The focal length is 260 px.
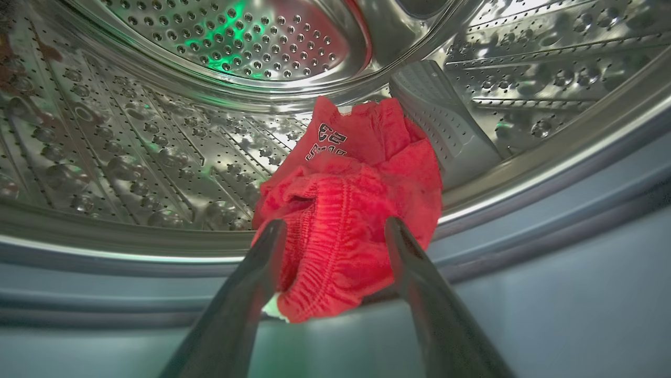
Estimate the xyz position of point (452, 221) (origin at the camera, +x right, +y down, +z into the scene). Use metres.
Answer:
(0.066, 0.022, 0.143)

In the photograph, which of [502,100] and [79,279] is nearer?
[79,279]

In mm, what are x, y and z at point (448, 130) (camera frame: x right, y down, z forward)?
(89, -40, 198)

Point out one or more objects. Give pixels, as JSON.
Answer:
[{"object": "washing machine", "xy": [158, 130]}, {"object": "clothes", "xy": [352, 205]}]

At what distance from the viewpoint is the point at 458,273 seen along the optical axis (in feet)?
0.394

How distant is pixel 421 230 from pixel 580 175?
0.247ft

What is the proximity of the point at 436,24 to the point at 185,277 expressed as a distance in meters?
0.319

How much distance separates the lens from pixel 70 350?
0.090 m

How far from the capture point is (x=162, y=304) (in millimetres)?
119

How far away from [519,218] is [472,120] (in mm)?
107

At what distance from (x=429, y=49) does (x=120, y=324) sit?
13.33 inches

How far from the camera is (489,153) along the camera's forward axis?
17.9 centimetres

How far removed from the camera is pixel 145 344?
105 millimetres

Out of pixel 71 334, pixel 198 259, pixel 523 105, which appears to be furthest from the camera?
pixel 523 105

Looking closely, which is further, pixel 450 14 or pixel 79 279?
pixel 450 14

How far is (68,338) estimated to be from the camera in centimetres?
9.3

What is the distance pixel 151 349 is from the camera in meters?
0.104

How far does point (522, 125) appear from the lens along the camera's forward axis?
0.188 meters
